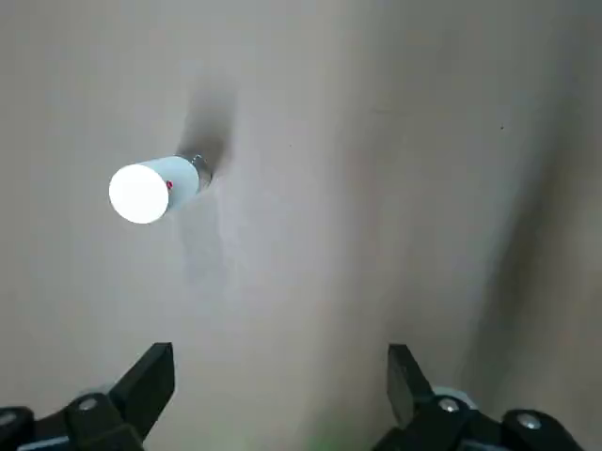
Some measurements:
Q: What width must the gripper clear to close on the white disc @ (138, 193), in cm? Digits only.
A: 5.8
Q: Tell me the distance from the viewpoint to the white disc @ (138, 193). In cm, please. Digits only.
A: 35.6
